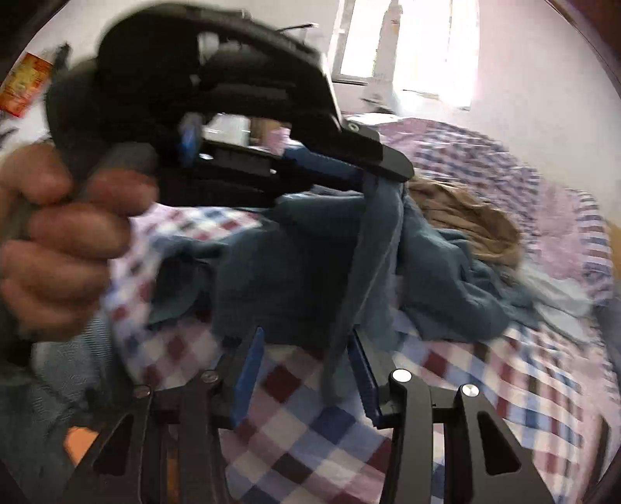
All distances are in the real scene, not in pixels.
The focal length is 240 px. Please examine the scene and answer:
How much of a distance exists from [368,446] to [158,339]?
0.209 metres

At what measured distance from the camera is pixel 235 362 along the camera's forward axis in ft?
0.279

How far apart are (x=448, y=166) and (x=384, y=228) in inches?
34.01

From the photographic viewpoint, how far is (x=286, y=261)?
0.182m

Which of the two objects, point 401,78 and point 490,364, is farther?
point 401,78

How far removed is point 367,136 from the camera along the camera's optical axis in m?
0.088

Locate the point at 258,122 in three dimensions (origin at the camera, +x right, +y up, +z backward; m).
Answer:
(-0.318, 0.975, -1.350)

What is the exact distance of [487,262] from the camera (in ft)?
1.208

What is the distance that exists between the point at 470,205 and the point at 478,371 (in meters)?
0.382

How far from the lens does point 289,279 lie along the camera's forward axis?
184 mm

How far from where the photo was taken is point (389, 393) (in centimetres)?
7.3

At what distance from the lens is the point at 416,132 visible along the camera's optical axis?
2.610 ft

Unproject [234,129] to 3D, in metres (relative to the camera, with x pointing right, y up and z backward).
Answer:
(-0.440, 0.854, -1.234)

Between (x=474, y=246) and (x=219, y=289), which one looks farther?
(x=474, y=246)

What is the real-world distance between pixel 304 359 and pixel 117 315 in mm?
227

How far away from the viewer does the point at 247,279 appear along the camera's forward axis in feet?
0.603

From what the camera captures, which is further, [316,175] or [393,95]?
[393,95]
